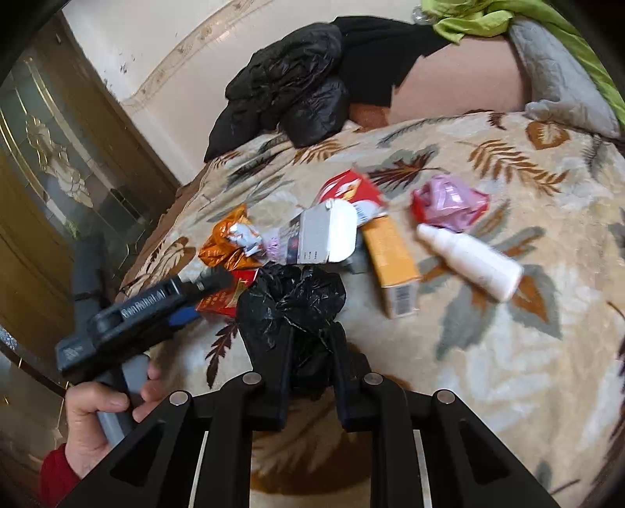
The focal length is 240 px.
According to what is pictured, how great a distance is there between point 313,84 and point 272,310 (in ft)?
1.664

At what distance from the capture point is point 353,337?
175 millimetres

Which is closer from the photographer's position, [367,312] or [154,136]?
[367,312]

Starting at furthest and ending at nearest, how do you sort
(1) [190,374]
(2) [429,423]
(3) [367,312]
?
(1) [190,374] > (3) [367,312] > (2) [429,423]

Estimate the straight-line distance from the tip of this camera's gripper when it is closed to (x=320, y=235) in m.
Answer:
0.059

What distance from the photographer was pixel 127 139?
2.367 feet

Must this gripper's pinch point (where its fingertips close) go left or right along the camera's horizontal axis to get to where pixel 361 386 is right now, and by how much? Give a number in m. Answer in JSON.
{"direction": "right", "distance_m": 0.017}

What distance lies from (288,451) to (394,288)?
0.131 metres

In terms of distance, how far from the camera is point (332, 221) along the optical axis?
0.449ft

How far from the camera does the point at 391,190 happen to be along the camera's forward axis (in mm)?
267

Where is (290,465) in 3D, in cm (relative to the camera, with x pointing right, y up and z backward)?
(-1.2, -13.1, -12.2)

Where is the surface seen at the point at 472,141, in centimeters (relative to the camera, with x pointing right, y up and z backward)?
(25.1, 19.7, -26.4)

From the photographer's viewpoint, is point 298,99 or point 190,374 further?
point 298,99

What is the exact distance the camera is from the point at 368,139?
401 millimetres

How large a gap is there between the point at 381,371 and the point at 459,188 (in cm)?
16.2

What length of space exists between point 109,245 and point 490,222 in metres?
1.097

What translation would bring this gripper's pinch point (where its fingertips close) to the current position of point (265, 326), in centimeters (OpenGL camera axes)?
(-2.4, 0.7, 0.5)

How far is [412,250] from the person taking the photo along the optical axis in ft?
0.658

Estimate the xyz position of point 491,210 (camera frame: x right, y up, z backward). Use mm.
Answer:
(180, 59, -180)

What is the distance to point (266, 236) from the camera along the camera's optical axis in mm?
300

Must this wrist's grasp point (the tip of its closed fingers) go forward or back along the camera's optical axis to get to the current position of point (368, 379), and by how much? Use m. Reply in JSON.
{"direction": "back", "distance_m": 0.054}

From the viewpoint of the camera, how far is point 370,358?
158mm

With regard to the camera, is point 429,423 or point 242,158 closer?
point 429,423

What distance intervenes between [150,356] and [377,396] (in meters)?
0.305

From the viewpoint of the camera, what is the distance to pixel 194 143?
3.024 ft

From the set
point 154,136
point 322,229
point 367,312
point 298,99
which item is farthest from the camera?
point 154,136

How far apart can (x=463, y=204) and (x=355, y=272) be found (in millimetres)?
114
